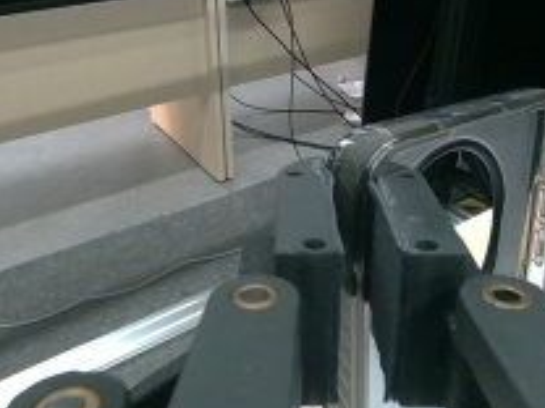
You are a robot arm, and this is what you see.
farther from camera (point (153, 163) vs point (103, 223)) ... Point (153, 163).
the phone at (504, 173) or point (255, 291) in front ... Point (255, 291).
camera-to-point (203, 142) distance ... 1.9 m.
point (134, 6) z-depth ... 1.5 m.
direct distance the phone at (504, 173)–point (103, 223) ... 1.7 m.
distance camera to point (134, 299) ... 1.5 m.
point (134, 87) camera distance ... 1.6 m.
